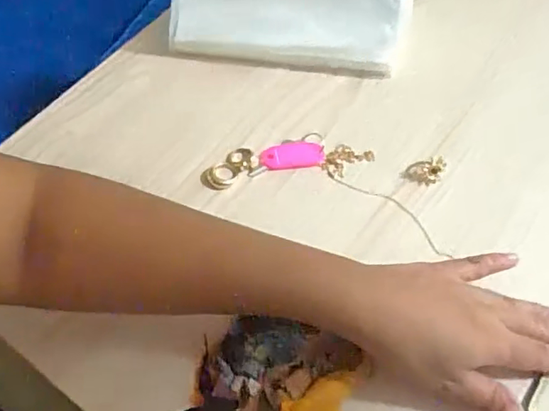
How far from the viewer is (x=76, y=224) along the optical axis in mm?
289

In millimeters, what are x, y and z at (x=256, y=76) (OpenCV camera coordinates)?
(-18, -117, 482)

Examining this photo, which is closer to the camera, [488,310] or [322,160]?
[488,310]

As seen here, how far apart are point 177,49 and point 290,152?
15.4 cm

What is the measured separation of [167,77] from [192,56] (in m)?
0.033

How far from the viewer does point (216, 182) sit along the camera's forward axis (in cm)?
42.0

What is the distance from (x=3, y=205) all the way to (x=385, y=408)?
0.255m

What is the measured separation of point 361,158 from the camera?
1.452 feet

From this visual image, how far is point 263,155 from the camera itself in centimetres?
43.2

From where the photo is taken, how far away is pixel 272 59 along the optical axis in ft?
1.592

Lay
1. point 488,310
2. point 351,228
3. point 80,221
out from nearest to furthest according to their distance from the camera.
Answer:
point 80,221, point 488,310, point 351,228

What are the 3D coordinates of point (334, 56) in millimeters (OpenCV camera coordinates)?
(50, -132, 479)

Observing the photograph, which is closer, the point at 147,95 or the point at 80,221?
the point at 80,221

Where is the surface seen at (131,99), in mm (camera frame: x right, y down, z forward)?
(-127, -93, 456)

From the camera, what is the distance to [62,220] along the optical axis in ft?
0.939

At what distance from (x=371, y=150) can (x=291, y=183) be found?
0.073 meters

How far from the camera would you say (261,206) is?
41.1 cm

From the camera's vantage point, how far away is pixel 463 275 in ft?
1.180

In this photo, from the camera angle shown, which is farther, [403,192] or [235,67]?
[235,67]

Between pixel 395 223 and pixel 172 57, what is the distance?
0.253 m

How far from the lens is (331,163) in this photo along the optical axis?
0.437 metres

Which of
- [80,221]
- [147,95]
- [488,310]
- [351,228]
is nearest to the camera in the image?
[80,221]
